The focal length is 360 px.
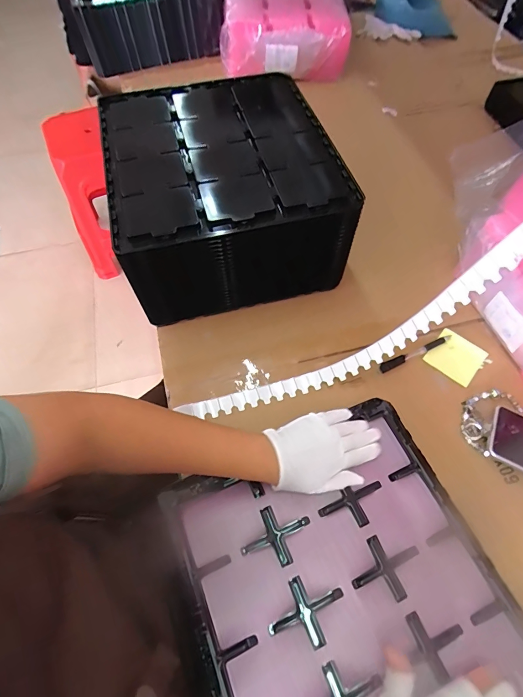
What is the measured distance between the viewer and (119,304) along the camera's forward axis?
5.293 feet

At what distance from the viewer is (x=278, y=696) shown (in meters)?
0.365

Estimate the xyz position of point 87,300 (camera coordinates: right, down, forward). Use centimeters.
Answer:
(-78.7, -21.6, 163.5)

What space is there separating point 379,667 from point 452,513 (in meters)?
0.184

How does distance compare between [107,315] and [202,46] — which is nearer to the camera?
[202,46]

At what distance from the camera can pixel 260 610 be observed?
40.1 cm

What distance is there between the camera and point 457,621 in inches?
15.84

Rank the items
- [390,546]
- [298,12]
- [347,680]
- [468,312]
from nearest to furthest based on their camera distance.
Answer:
1. [347,680]
2. [390,546]
3. [468,312]
4. [298,12]

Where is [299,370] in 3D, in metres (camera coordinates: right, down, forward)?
(0.060, 0.035, 0.579)

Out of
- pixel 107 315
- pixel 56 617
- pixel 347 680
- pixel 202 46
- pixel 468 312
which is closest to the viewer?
pixel 56 617

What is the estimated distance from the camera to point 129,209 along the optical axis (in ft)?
1.635

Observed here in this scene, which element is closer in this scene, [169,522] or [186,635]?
[186,635]

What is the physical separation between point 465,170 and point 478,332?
0.253m

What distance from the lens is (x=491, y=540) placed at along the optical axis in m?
0.489

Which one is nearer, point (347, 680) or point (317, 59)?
point (347, 680)

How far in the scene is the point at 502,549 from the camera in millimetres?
481

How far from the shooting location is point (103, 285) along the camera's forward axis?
1580 mm

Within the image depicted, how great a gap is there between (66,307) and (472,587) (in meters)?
1.769

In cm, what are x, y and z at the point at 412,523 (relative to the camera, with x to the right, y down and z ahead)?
(18.8, 21.8, 44.9)

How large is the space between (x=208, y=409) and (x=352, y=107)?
851 mm

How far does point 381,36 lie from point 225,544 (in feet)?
4.448

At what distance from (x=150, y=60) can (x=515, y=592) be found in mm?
1387

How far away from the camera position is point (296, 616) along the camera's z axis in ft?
1.308
